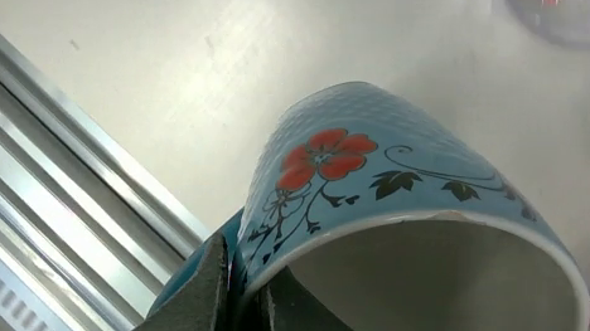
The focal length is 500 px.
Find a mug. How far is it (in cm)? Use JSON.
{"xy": [390, 219], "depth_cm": 9.0}
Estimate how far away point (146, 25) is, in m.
0.279
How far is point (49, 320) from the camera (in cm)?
34.7
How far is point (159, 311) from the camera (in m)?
0.090
